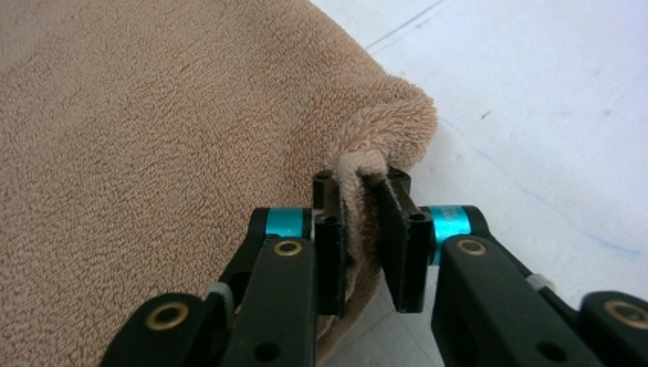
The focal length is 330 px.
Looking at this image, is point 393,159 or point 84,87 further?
point 84,87

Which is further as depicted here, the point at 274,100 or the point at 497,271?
the point at 274,100

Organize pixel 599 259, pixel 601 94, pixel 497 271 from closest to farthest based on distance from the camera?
pixel 497 271 → pixel 599 259 → pixel 601 94

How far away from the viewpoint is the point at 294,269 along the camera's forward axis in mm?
64

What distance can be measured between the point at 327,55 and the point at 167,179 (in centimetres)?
7.4

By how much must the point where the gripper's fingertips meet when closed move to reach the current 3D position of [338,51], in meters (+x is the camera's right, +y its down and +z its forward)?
(-0.003, -0.056, 0.012)

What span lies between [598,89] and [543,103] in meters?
0.020

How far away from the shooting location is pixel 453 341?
2.57 inches

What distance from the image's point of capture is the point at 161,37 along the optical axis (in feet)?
0.541

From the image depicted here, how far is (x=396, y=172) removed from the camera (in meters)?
0.094

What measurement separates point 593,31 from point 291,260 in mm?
155

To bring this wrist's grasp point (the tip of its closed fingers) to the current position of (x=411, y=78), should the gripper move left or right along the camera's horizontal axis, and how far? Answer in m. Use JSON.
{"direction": "right", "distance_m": 0.028}

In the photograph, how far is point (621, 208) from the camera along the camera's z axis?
102mm

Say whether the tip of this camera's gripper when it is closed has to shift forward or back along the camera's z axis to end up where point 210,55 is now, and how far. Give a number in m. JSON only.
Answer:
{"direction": "forward", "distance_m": 0.040}

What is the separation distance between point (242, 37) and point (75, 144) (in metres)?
0.084

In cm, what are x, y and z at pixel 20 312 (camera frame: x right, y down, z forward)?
(-8.8, 3.8, 9.6)

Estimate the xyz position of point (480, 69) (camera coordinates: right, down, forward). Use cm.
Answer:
(6.4, -4.6, 13.5)

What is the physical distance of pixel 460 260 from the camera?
6.5cm

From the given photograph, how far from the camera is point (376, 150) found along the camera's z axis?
95 mm

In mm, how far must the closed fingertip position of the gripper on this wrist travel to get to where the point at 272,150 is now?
32

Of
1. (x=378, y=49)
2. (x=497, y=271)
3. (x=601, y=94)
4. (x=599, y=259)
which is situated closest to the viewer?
(x=497, y=271)

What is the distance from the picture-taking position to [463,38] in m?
0.143

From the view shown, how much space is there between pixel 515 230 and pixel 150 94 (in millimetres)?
152

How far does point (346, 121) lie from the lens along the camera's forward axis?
0.104m

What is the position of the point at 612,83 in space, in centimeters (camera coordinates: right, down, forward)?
(10.7, -3.7, 12.2)

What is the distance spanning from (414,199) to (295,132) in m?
0.046

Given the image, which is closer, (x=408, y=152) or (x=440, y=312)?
(x=440, y=312)
